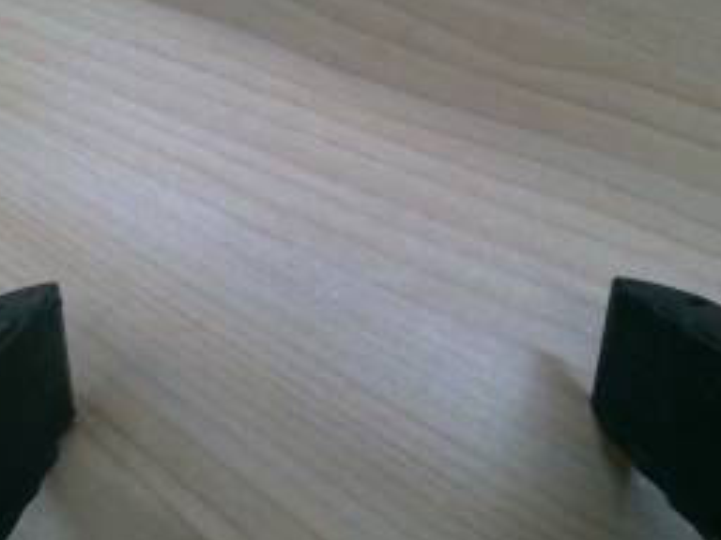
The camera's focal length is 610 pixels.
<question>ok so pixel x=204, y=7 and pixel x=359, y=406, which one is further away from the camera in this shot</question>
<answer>pixel x=204, y=7</answer>
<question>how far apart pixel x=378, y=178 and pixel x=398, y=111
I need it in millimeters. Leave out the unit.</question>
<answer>19</answer>
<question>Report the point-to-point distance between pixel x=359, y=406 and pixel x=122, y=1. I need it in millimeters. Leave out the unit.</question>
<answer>111</answer>
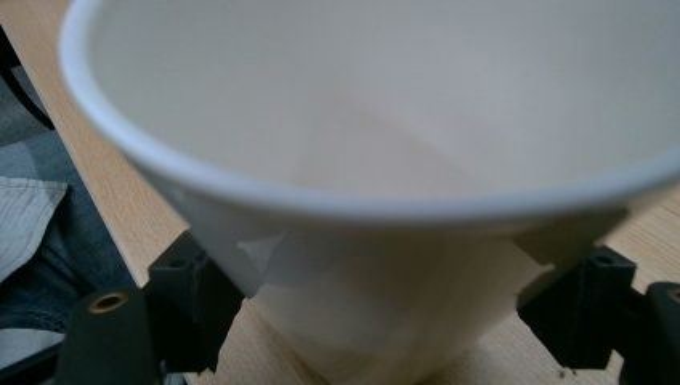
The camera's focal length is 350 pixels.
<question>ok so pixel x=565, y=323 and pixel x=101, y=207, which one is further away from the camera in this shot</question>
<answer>pixel x=101, y=207</answer>
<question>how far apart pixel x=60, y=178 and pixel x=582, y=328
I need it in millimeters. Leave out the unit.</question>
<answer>345</answer>
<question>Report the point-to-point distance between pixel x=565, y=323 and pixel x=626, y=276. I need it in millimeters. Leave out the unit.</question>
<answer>15</answer>
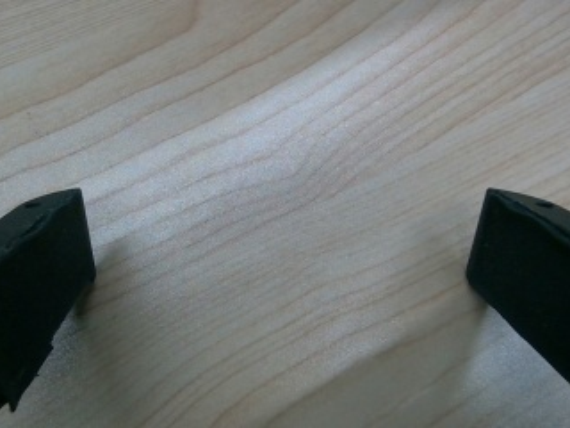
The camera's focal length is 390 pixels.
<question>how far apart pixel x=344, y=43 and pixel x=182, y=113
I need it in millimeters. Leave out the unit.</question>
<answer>60</answer>
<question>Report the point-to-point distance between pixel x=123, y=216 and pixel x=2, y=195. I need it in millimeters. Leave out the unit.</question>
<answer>35</answer>
